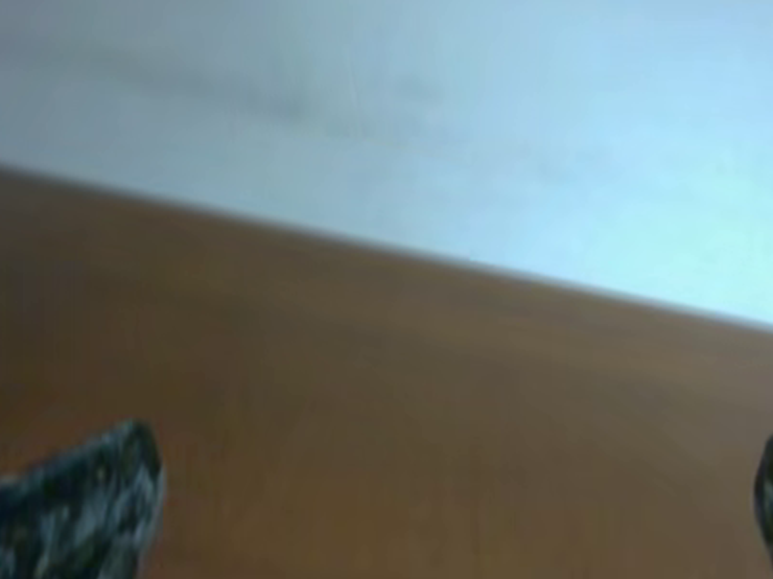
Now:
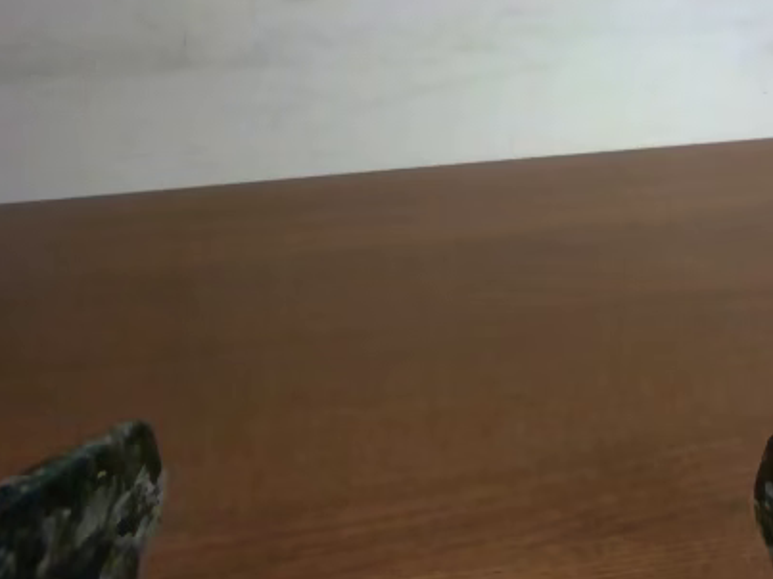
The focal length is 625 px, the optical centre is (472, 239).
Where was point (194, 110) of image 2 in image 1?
[288, 156]
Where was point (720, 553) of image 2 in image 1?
out of view
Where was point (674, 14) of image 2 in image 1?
[734, 196]
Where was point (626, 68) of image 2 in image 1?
[678, 229]
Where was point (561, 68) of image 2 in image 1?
[620, 213]
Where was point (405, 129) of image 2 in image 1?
[466, 226]
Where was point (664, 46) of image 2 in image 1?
[718, 221]
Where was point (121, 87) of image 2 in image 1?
[233, 119]
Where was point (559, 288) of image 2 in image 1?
[570, 423]
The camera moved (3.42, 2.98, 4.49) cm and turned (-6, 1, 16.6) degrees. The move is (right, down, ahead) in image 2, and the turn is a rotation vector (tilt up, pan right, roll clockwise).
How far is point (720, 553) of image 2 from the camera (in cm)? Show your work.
In image 1: out of view, so can't triangulate
Depth by eye ~ 26.2 cm
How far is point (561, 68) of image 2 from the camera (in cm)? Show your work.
In image 1: (620, 213)
Lens distortion: small
With the camera's turn undone = (620, 213) rotated by (6, -1, -16.6) degrees = (587, 108)
Parallax in y = 108 - 68 = 40 px
Pixels from centre = 108 - 239 = -131 px
Depth = (focal length * move down - pixels from centre * move ahead) / parallax = (625 * 2.98 - (-131) * 4.49) / 40 = (1862.5 - (-588.19)) / 40 = 2450.69 / 40 = 61.3 cm
